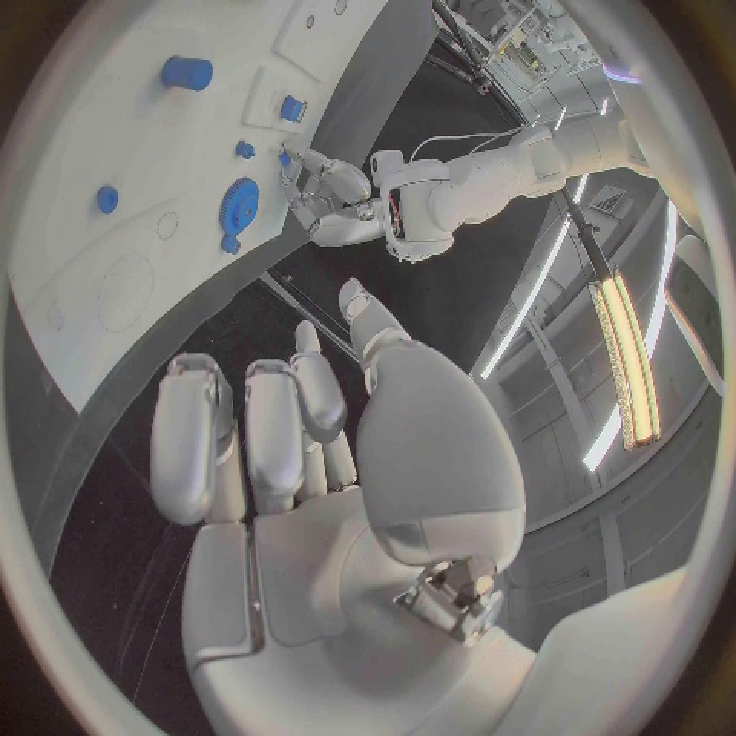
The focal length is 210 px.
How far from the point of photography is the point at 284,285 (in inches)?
34.76

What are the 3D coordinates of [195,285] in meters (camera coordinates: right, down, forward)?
(-0.213, -0.084, 0.210)

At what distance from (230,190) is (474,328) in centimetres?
118.7

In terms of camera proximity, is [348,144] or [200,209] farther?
[348,144]

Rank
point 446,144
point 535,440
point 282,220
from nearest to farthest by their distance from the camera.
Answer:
point 282,220
point 446,144
point 535,440

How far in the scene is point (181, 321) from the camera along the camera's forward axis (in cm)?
21.8

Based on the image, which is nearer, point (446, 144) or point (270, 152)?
point (270, 152)

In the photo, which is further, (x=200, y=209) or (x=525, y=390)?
(x=525, y=390)

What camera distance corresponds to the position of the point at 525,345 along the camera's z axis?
2.295 m

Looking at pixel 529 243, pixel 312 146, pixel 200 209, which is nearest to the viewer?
pixel 200 209

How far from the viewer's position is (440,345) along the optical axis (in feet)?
3.673

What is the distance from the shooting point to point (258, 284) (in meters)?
0.771

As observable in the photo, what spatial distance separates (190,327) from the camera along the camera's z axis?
9.75 inches

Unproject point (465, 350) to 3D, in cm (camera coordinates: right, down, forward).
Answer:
(61.9, -8.0, 113.2)

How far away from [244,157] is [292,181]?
0.340ft

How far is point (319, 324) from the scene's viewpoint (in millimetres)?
944

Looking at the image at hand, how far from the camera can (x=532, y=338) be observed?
2.194 metres

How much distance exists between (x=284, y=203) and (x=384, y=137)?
0.472 meters

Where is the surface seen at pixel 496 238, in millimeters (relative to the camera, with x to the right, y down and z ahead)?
(682, -519, 835)

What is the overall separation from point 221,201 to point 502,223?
1.149 meters

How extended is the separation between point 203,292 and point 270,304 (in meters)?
0.587

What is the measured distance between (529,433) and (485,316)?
1952 mm

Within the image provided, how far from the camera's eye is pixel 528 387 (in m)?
2.220
